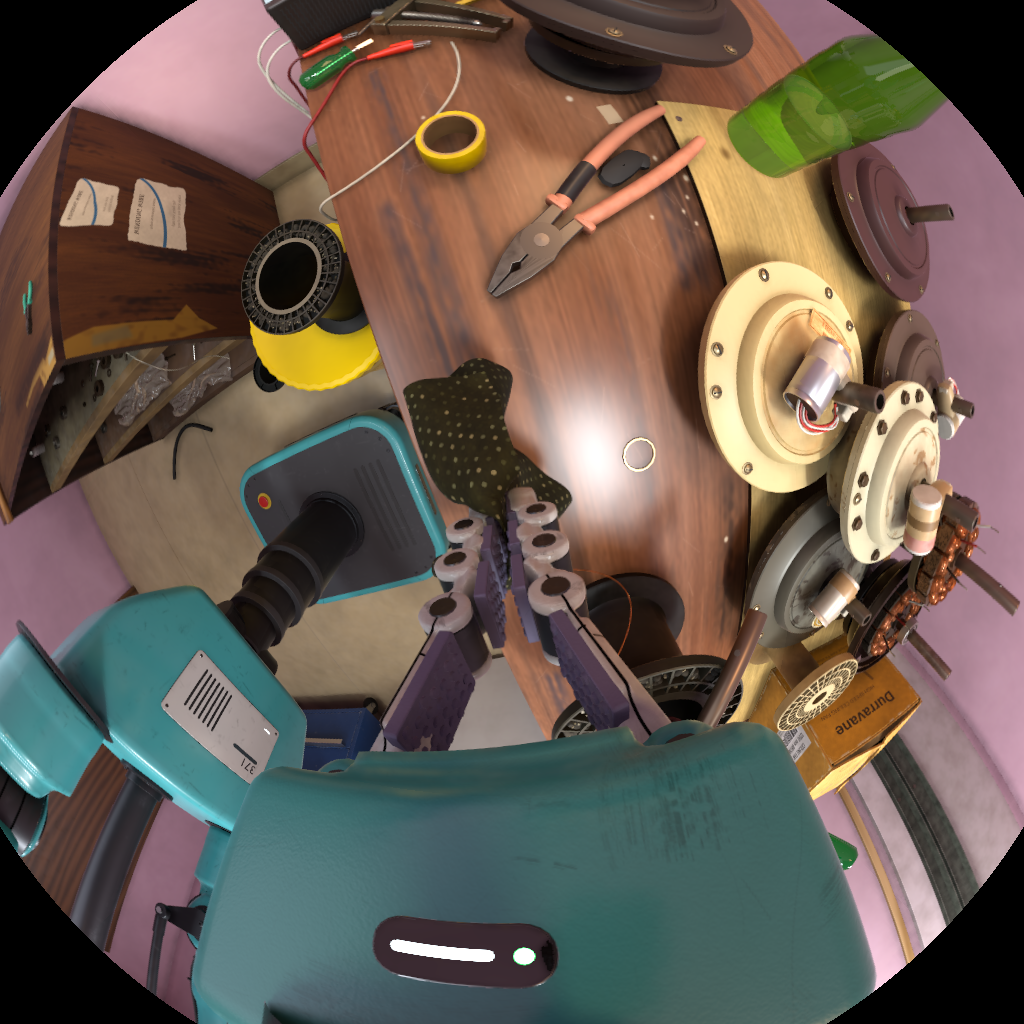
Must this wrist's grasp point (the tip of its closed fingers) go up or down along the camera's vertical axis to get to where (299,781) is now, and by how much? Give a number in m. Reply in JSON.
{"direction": "down", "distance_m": 0.032}

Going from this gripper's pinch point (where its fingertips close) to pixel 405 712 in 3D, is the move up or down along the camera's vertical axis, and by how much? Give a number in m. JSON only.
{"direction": "down", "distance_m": 0.033}

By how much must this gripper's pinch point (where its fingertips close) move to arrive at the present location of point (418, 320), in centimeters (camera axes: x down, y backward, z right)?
(-13.8, -6.7, -6.1)

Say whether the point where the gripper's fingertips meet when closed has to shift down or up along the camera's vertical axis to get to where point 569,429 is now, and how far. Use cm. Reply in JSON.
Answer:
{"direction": "up", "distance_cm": 6.7}

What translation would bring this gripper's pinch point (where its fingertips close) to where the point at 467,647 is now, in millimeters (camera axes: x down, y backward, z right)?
(28, 58, -10)

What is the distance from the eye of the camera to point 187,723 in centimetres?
24.5

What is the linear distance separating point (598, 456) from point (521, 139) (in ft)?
0.820

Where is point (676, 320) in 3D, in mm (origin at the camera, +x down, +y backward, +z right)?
(-138, -217, 119)

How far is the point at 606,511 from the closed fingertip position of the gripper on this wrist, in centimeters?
15.2

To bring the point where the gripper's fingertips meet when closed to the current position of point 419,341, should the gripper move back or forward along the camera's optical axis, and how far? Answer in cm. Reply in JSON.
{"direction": "forward", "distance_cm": 7.3}

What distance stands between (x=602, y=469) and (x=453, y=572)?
18.6 cm

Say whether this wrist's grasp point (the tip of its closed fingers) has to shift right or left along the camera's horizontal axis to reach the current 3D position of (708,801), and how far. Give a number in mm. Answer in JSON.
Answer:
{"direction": "right", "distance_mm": 23}

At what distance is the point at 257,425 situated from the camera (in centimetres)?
98.1

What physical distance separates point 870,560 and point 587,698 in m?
0.314

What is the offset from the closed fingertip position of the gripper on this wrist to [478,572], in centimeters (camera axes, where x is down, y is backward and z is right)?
(1.0, 4.3, -0.8)

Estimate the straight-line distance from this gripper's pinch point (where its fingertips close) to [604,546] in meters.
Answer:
0.166

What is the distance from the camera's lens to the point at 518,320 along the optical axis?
21.9 cm

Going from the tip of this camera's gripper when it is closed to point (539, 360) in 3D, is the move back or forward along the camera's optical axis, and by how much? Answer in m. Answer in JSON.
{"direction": "forward", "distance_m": 0.082}

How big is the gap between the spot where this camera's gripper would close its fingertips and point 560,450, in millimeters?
127

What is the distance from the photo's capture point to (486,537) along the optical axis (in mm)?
125
